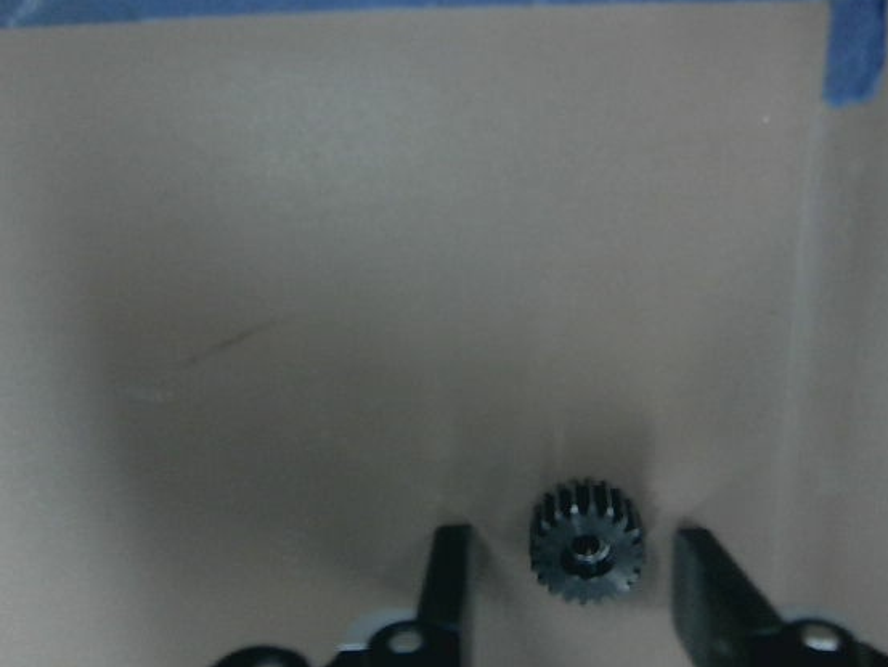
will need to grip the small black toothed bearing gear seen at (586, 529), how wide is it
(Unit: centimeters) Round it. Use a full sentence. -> The real-world width of the small black toothed bearing gear seen at (586, 529) is close to 2 centimeters.
